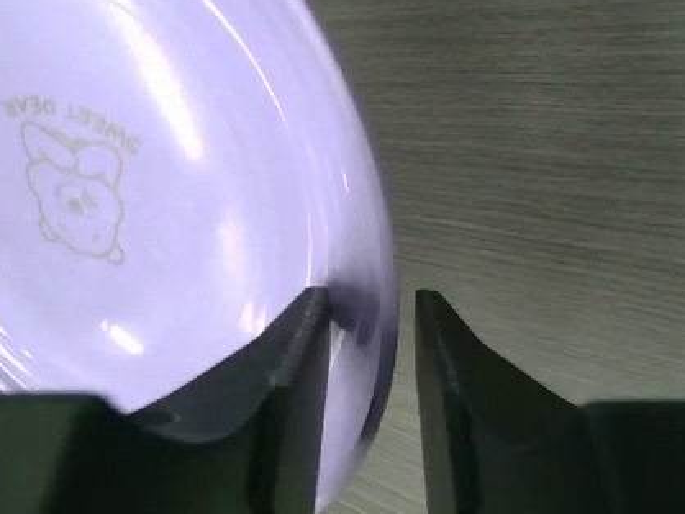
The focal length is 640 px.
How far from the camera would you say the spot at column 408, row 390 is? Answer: 30.5 centimetres.
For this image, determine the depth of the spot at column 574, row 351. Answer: 24.9 centimetres.
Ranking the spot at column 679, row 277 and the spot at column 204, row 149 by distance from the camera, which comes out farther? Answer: The spot at column 679, row 277.
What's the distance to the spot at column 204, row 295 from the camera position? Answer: 16.7 centimetres.
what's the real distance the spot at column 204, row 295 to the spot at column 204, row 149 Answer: 3.9 centimetres.
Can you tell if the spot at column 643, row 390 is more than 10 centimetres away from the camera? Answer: Yes.
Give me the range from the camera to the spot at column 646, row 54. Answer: 22.8 centimetres.
